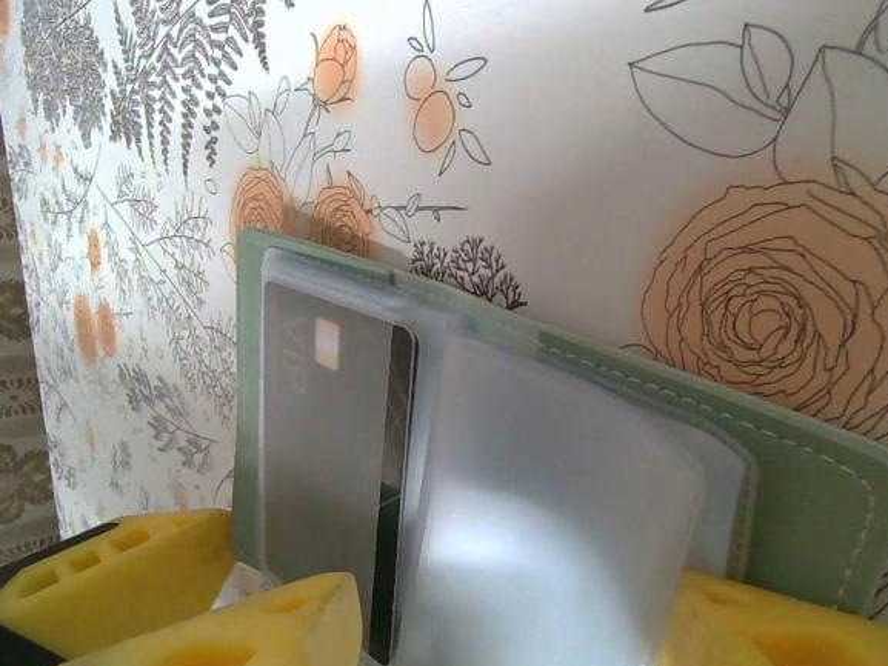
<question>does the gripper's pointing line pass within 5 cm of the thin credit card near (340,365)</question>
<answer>yes</answer>
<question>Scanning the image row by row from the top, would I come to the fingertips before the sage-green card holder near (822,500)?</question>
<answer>no</answer>
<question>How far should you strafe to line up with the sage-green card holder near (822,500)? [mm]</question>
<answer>right by 42 mm</answer>
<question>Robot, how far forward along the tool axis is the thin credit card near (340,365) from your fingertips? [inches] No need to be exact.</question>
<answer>roughly 2 in</answer>
